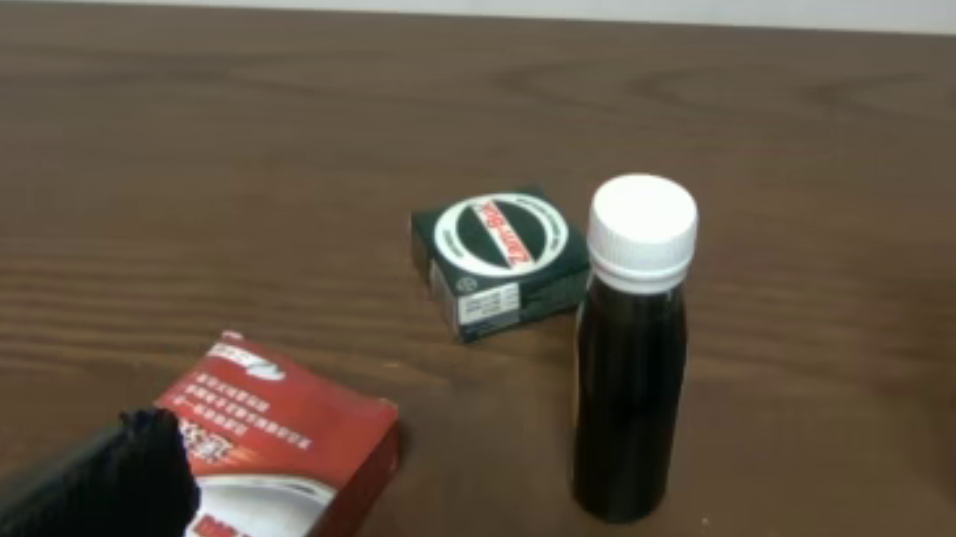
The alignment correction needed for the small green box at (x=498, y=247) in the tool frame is 3.0 centimetres to the left and 12.0 centimetres down.
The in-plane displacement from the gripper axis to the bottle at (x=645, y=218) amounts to 2.0 centimetres to the right and 4.6 centimetres down.
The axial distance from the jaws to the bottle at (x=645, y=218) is 12.7 centimetres.
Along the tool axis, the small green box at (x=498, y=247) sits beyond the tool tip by 22.6 centimetres.
